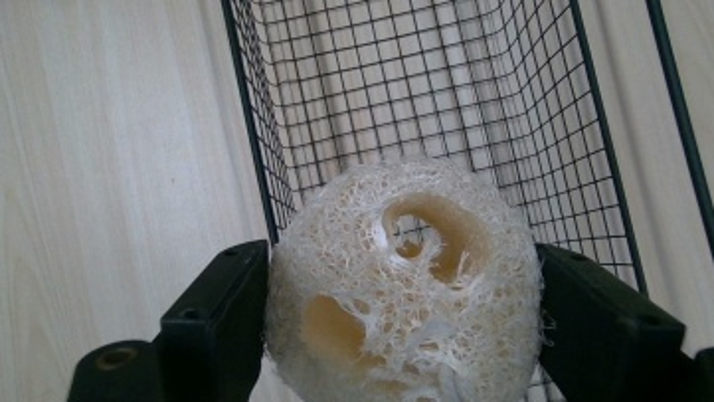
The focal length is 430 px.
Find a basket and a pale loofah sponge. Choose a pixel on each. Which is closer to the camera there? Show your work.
Basket: at (455, 82), depth: about 25.9 cm
Pale loofah sponge: at (404, 319), depth: about 8.1 cm
Comparison: 8.1 < 25.9
Closer: pale loofah sponge
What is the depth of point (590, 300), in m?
0.074
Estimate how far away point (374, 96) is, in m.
0.260
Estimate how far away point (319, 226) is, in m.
0.086
